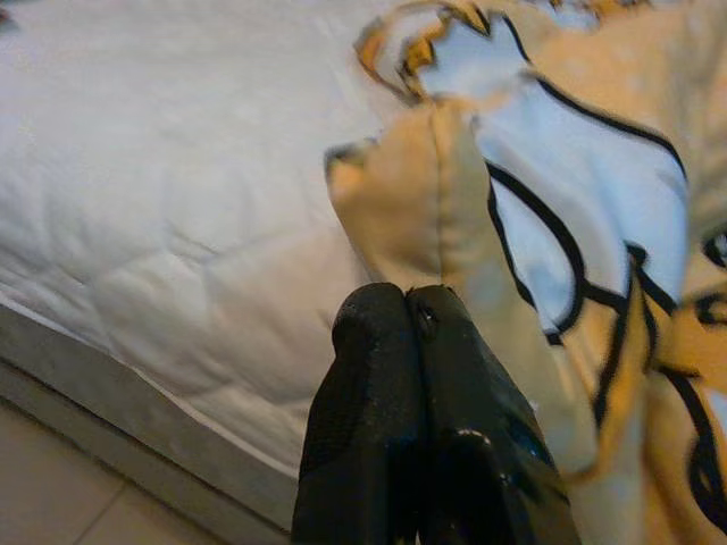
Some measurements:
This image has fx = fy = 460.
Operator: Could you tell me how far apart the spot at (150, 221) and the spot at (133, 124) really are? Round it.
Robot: about 15 cm
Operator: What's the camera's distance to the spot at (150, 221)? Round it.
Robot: about 35 cm
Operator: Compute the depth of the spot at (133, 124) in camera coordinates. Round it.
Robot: about 44 cm
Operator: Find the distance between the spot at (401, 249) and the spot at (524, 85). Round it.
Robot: about 16 cm
